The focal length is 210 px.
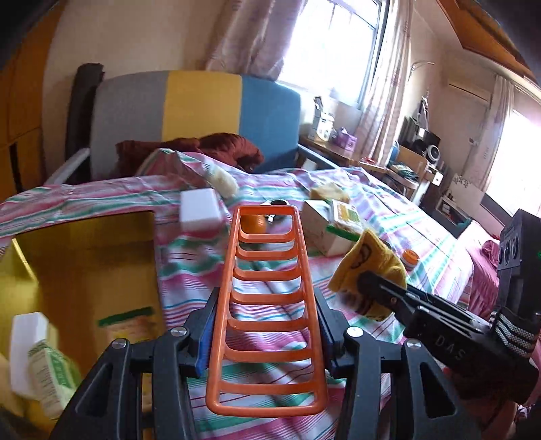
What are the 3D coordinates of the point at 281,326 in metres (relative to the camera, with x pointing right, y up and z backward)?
(0.007, -0.043, -0.094)

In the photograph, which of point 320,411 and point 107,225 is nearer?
point 320,411

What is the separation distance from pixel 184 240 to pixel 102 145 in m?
0.87

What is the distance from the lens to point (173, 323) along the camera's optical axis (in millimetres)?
183

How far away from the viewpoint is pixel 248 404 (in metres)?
0.13

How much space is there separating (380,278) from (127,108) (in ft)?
3.54

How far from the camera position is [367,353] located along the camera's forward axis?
61mm

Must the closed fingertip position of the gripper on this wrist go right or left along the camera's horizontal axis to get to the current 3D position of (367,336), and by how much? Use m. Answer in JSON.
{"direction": "right", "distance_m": 0.041}

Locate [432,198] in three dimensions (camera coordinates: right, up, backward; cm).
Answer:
(218.9, 49.7, -204.3)

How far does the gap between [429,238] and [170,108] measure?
45.37 inches

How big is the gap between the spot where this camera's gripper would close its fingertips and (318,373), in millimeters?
67

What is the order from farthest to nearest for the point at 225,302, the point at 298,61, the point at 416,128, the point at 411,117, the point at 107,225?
1. the point at 416,128
2. the point at 411,117
3. the point at 298,61
4. the point at 107,225
5. the point at 225,302

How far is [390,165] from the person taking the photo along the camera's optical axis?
162.8 centimetres

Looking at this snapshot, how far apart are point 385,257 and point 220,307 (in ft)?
0.45

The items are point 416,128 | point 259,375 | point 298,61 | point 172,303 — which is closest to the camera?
point 259,375

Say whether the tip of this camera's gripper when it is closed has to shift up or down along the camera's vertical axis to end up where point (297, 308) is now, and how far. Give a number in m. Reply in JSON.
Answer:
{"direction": "down", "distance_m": 0.047}

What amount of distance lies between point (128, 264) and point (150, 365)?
8.34 inches

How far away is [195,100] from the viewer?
78.3 cm

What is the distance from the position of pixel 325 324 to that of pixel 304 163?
5.033 feet

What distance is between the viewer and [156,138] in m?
0.78

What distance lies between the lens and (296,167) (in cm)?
144.7

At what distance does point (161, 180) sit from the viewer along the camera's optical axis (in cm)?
42.1

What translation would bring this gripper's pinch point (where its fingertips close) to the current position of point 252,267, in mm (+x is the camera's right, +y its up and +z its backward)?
(-18, -6, -139)

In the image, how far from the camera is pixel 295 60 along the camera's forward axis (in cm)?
111.5

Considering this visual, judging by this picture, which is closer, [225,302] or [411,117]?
[225,302]

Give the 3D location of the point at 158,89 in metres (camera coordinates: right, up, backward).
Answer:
(-0.496, 0.678, -0.683)

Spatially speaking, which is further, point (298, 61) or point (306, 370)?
point (298, 61)
